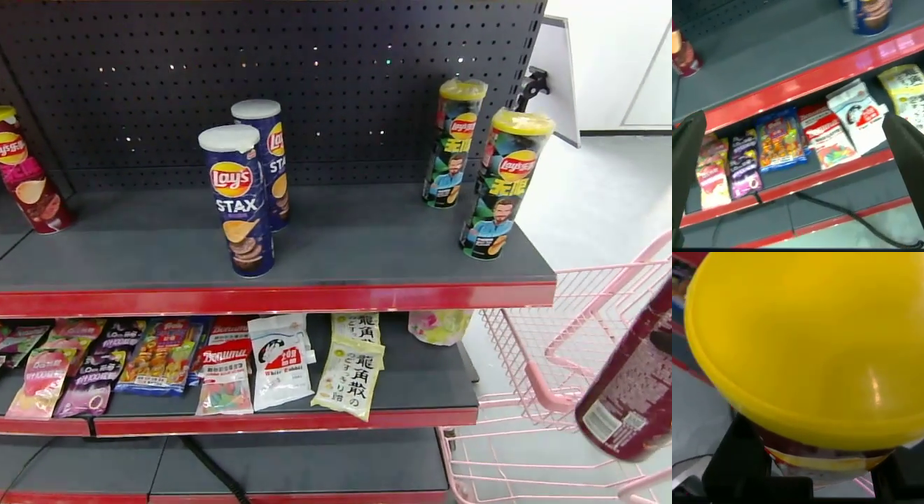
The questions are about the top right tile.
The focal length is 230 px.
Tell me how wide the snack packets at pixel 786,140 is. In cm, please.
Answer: My estimate is 16.4 centimetres.
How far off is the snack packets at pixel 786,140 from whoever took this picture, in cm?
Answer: Somewhere near 81.1 centimetres.
